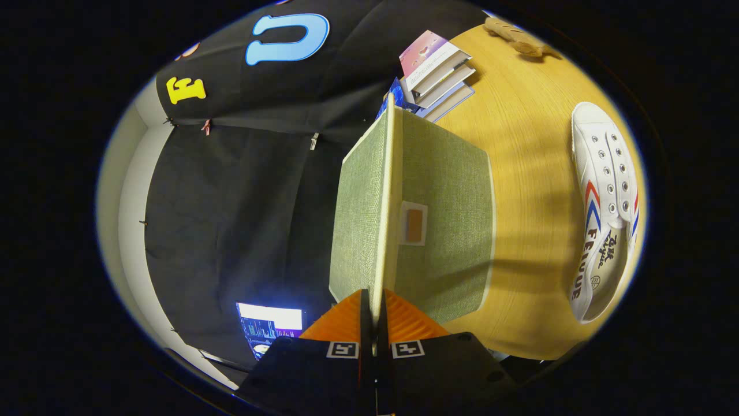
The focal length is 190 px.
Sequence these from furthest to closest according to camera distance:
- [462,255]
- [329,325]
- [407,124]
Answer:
[462,255] → [407,124] → [329,325]

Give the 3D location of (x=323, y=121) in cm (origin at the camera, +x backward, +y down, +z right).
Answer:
(-85.4, -56.8, -27.0)

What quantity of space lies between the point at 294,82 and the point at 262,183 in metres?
0.601

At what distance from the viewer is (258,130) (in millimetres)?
849

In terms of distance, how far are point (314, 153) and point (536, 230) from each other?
40.24 inches

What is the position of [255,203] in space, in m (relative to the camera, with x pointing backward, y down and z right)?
(-0.851, -0.071, -0.622)

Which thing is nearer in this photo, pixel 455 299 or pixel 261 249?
pixel 455 299

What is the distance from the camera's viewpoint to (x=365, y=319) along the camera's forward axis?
0.096m

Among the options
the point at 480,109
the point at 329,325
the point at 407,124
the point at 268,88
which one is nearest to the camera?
the point at 329,325

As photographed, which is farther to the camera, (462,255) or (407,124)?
(462,255)

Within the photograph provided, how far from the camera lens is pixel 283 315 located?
2.220 feet

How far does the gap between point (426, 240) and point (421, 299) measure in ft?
0.219

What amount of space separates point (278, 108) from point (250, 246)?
83.3 centimetres

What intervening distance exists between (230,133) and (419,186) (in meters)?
1.235

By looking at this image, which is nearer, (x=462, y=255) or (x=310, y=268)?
(x=462, y=255)

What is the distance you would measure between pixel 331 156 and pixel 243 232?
0.666 meters

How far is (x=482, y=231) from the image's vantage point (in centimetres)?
21.1

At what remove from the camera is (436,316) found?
0.563 ft

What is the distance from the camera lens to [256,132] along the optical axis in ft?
2.775

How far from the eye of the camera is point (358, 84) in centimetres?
61.5

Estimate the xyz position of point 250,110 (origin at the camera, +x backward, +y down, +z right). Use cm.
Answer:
(-68.2, -63.5, -64.9)

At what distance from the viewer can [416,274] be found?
160mm

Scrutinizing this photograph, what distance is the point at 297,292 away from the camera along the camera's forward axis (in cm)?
89.1
